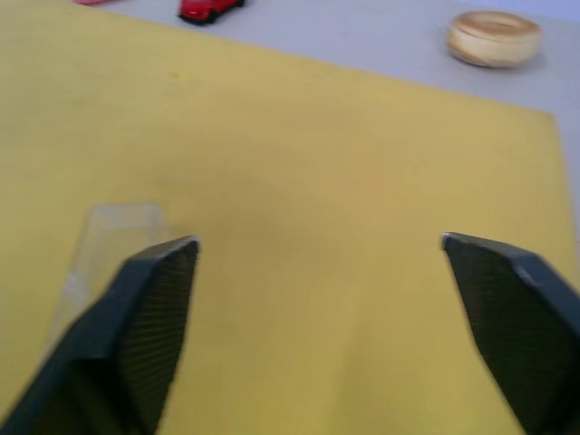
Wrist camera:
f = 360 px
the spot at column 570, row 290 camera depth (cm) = 6.4
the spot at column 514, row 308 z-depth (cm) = 7.0
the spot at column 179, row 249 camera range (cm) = 8.7
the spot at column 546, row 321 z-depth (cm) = 6.2
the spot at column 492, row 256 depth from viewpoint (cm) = 7.7
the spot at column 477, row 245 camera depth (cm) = 8.4
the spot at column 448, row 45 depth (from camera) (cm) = 38.9
